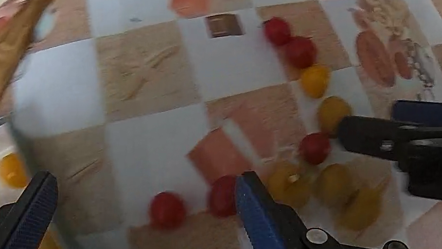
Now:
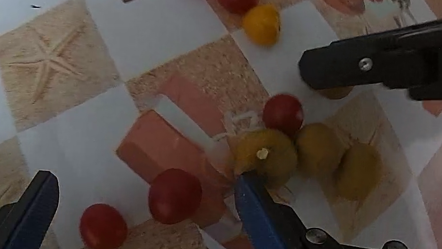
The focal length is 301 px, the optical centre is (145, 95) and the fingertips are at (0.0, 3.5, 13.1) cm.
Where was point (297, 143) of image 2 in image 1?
[321, 177]
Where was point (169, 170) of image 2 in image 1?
[225, 177]
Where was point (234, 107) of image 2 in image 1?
[281, 139]
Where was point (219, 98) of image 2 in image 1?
[271, 130]
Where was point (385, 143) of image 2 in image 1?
[388, 192]
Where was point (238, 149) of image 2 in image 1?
[277, 171]
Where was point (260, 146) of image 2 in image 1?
[293, 172]
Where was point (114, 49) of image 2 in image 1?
[198, 74]
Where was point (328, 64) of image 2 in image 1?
[359, 121]
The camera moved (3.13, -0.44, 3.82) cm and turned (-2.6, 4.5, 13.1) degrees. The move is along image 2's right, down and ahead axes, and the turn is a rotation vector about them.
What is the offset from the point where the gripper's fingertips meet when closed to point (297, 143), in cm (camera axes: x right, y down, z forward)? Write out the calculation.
Match in image 1: (321, 177)
Lens distortion: too large to triangulate
Depth: about 12.3 cm
Right of the camera: about 6.9 cm
Down from the camera: about 2.2 cm
From the fingertips = (right, down, depth) - fingertips = (6.9, 2.2, 12.3) - (0.0, 3.5, 13.1) = (6.9, -1.3, -0.8) cm
Between the fingers? no
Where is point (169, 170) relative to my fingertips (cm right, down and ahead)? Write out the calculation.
Match in image 1: (225, 177)
Lens distortion: too large to triangulate
Depth: about 12.3 cm
Right of the camera = (x - centre x) * depth / focal length = (169 - 145) * 12.3 / 301 = 1.0 cm
Down from the camera = (y - centre y) * depth / focal length = (170 - 95) * 12.3 / 301 = 3.1 cm
From the fingertips = (right, down, depth) - fingertips = (1.0, 3.1, 12.3) - (0.0, 3.5, 13.1) = (1.0, -0.4, -0.8) cm
Between the fingers? yes
